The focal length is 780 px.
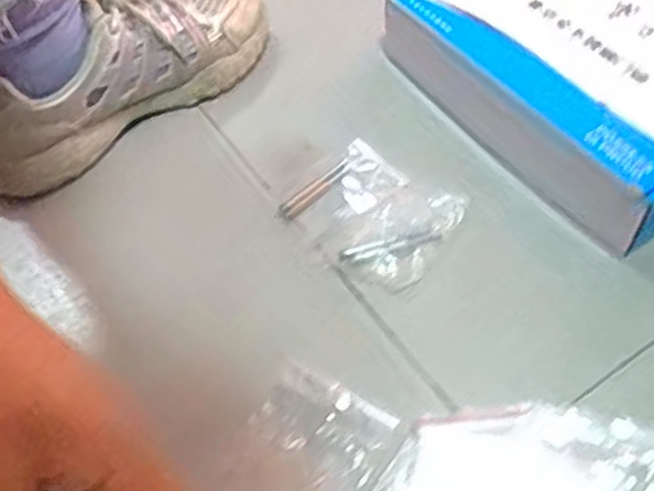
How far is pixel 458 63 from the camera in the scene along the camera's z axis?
0.525 m

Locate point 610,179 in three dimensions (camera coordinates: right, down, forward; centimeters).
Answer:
(16.6, -3.8, 45.4)

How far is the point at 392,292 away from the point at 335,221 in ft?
0.204

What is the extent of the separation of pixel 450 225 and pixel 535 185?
2.58 inches

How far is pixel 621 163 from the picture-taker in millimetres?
451

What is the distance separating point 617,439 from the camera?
388 mm

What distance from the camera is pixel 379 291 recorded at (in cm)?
47.6

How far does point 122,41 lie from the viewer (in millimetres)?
511

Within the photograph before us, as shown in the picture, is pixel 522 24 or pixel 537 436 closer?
pixel 537 436

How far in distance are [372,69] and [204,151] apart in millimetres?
160

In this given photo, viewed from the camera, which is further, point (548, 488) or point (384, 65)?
point (384, 65)

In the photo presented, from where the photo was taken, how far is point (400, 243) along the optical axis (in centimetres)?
48.9

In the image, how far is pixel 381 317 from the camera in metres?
0.468

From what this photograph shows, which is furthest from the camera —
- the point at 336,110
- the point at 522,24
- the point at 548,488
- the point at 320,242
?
the point at 336,110

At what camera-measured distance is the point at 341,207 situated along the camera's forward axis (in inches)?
20.04

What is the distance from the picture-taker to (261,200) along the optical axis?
0.528 meters

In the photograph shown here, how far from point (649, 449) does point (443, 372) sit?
0.367 ft

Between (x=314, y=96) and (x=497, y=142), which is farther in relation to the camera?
(x=314, y=96)

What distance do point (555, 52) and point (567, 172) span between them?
0.107m

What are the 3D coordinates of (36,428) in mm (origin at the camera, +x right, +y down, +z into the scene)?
(-78, 49, 218)

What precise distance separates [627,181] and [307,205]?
0.646 ft

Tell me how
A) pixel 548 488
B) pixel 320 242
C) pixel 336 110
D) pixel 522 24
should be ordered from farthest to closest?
pixel 336 110
pixel 522 24
pixel 320 242
pixel 548 488

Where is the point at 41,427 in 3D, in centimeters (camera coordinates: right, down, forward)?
(-7.7, 4.9, 21.8)
